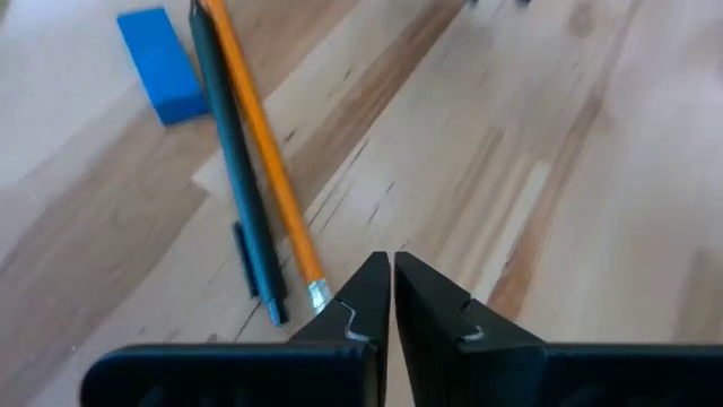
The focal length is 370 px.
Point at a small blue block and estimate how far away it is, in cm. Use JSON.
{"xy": [159, 55], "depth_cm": 14.8}
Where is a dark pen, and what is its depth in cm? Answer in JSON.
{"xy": [252, 233], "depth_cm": 14.2}
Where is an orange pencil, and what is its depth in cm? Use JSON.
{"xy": [307, 259], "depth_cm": 14.7}
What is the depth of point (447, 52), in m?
0.197
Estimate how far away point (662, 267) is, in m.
0.198
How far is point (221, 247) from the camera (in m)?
0.143
